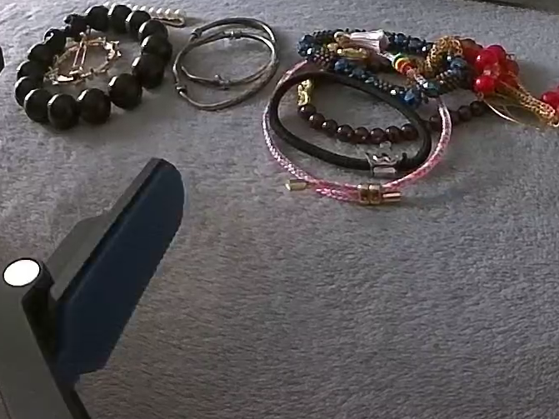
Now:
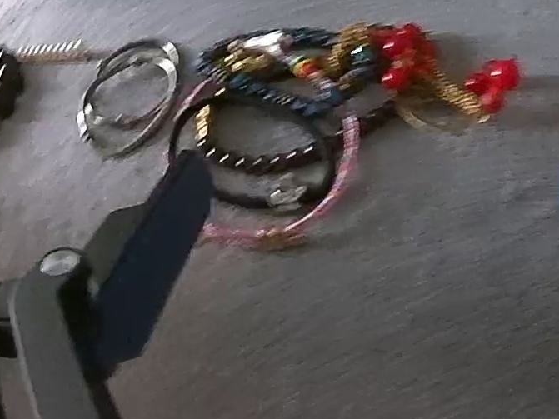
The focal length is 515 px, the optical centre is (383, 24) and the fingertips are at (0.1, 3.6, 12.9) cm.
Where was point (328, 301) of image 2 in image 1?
[417, 251]
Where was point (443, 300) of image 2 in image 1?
[517, 260]
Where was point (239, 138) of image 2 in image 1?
[338, 111]
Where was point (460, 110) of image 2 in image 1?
[537, 116]
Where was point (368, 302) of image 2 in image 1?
[452, 256]
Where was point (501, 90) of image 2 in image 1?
out of view
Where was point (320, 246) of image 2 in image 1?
[413, 205]
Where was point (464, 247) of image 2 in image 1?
[537, 221]
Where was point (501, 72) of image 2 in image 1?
out of view
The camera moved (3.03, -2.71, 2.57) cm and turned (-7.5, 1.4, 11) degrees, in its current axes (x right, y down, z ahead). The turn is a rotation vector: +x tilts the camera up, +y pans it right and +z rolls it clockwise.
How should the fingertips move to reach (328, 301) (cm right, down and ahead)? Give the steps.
Same point in image 1: (417, 251)
Lens distortion: too large to triangulate
Estimated depth ≈ 11.7 cm
Right of the camera ≈ -1.4 cm
Down from the camera ≈ 7.1 cm
Offset = (right, down, depth) - fingertips = (-1.4, 7.1, 11.7) - (0.1, 3.6, 12.9) = (-1.5, 3.5, -1.2) cm
Is that point where the fingertips would close? no
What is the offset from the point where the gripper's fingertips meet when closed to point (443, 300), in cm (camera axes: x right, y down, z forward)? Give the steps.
Same point in image 1: (517, 260)
Lens distortion: noticeable, but triangulation still works here
With the camera's turn undone = (517, 260) rotated by (7.5, -1.4, -11) degrees = (532, 155)
Shift in y = 155 - 300 = -145 px
Pixels from centre = 155 - 24 = 131 px
Depth = (focal length × move down - pixels from centre × move ahead) / shift = (515 × (-2.71) - 131 × 2.57) / (-145) = (-1395.65 - 336.67) / (-145) = -1732.32 / (-145) = 11.9 cm
Right of the camera ≈ 1.6 cm
Down from the camera ≈ 7.1 cm
Offset = (right, down, depth) - fingertips = (1.6, 7.1, 11.9) - (0.1, 3.6, 12.9) = (1.5, 3.5, -1.0) cm
Is that point where the fingertips would close? no
